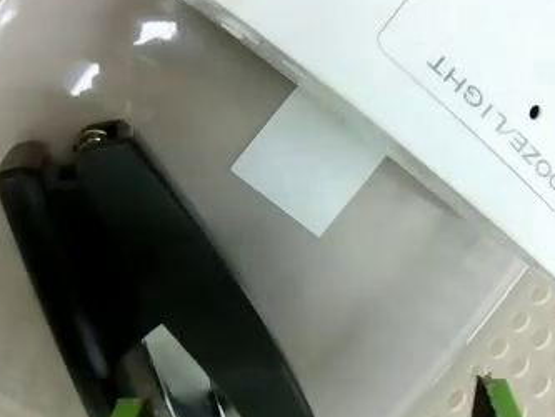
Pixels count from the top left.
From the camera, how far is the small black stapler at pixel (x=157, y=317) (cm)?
Maybe 15.3 cm.
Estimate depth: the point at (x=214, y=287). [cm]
The camera is 15.4 cm from the point at (x=214, y=287).
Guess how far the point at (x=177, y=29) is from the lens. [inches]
About 6.1 in.
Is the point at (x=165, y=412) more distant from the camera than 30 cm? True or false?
false
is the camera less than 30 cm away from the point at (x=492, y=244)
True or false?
true
